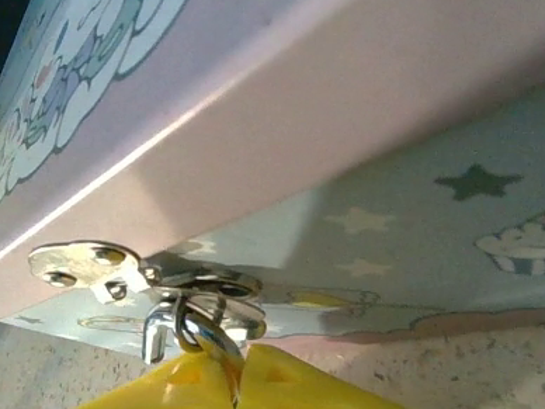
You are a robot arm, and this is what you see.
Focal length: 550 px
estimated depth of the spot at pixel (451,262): 0.071 m
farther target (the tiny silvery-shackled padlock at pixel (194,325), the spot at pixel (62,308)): the spot at pixel (62,308)
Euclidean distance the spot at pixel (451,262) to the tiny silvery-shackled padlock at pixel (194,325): 0.040 m
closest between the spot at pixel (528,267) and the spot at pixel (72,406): the spot at pixel (528,267)
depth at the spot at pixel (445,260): 0.071 m
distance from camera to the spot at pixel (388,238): 0.066 m
